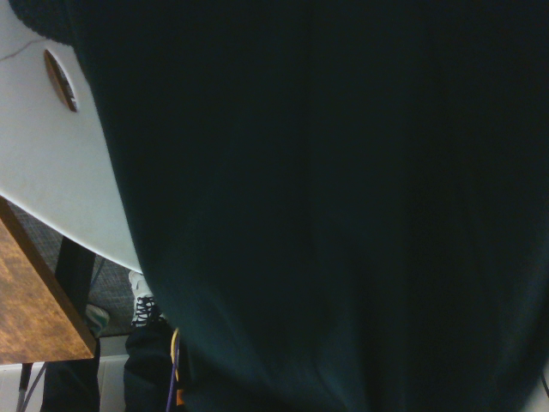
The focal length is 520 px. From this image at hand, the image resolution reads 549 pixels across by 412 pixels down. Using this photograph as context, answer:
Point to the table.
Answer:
[29,305]

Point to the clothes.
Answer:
[343,206]

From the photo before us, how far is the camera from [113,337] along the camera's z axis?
63.31 inches
